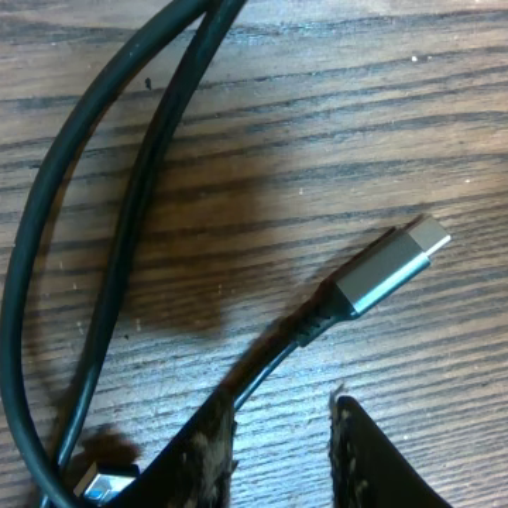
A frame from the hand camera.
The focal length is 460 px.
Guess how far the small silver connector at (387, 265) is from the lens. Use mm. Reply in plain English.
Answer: From where the picture was taken, the small silver connector at (387, 265) is about 106 mm away.
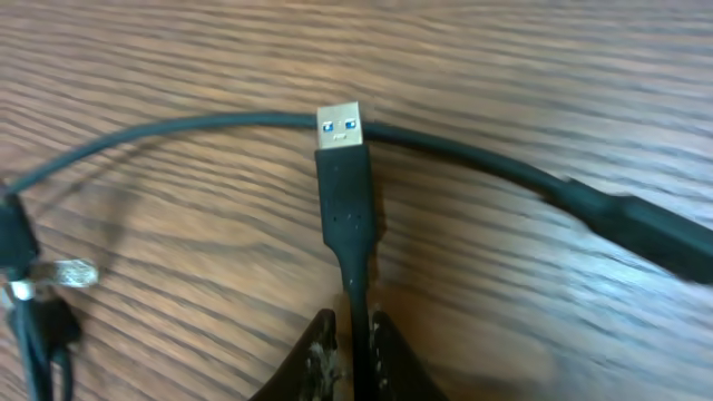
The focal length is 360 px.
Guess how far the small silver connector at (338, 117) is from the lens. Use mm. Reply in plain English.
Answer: From where the picture was taken, the small silver connector at (338, 117) is about 100 mm away.
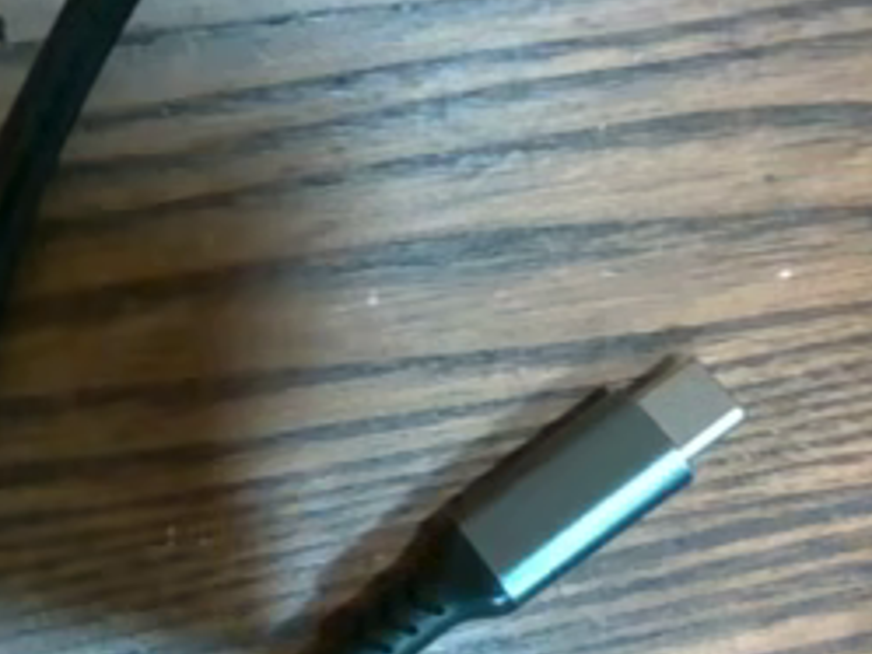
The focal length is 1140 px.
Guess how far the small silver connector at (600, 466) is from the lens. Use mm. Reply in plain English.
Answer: From where the picture was taken, the small silver connector at (600, 466) is about 106 mm away.
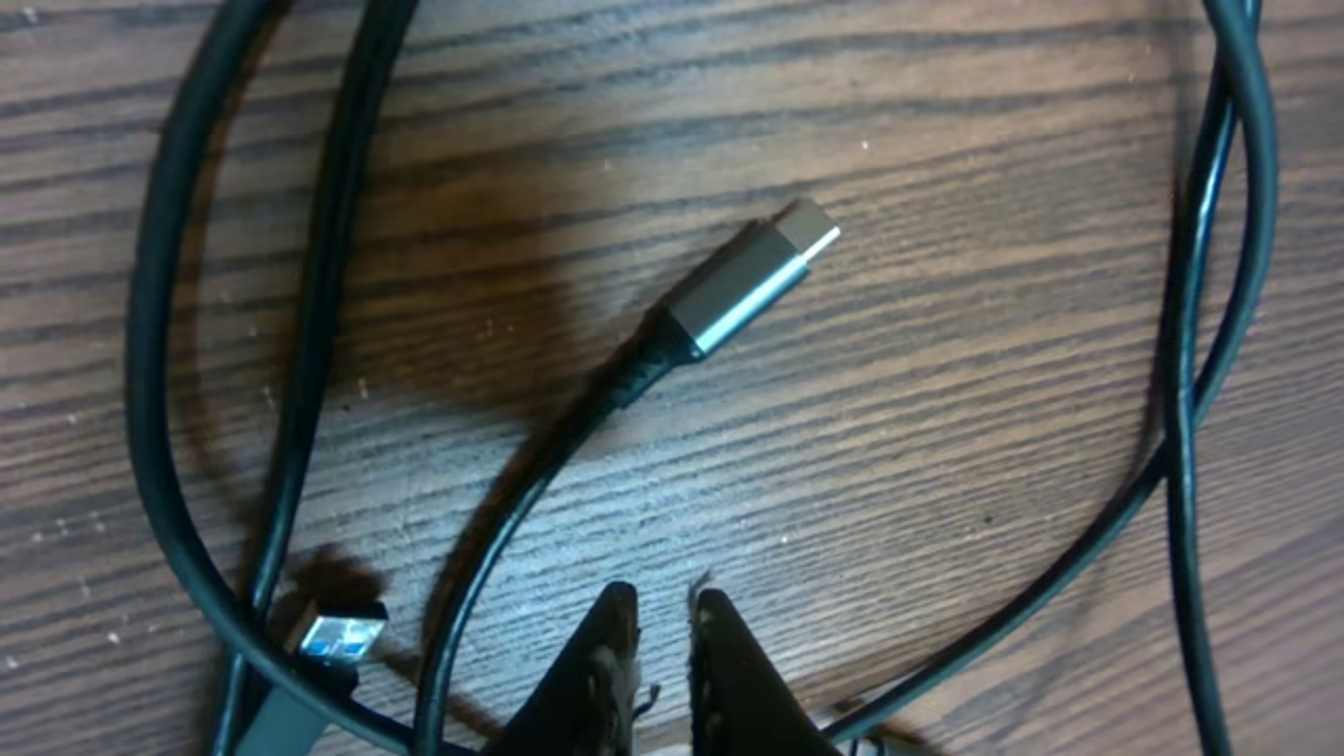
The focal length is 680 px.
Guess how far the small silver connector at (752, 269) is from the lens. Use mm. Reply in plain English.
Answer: From where the picture was taken, the small silver connector at (752, 269) is about 102 mm away.
